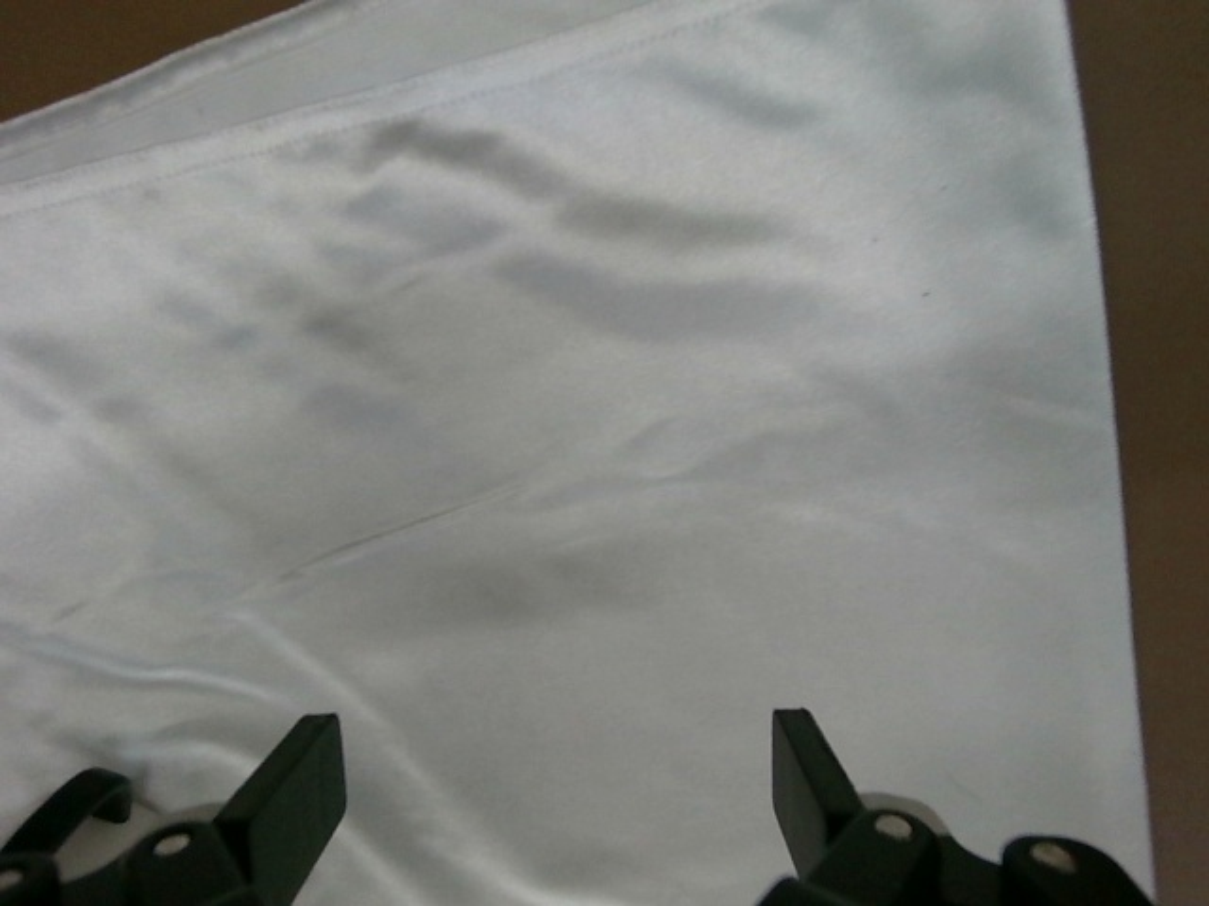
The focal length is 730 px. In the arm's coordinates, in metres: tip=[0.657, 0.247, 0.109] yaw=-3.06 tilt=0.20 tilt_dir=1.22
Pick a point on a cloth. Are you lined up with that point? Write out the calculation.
Cloth: at (622, 472)
Where the gripper would land: (600, 532)
Error right in the picture ≈ 0.008 m
Error up in the picture ≈ 0.023 m
Picture right, in the arm's axes = (cos(yaw), sin(yaw)) = (cos(-3.06), sin(-3.06)) = (-0.997, -0.082)
Picture up, in the arm's axes = (-sin(yaw), cos(yaw)) = (0.082, -0.997)
Move = error right × picture right + error up × picture up = 0.008 × (-0.997, -0.082) + 0.023 × (0.082, -0.997) = (-0.006, -0.024) m
Target = tip + move = (0.657, 0.247) + (-0.006, -0.024) = (0.651, 0.223) m
Distance to move = √((-0.006)² + (-0.024)²) = 0.025 m
Lined up (within 0.02 m)? 0.025 ≥ 0.02, so no
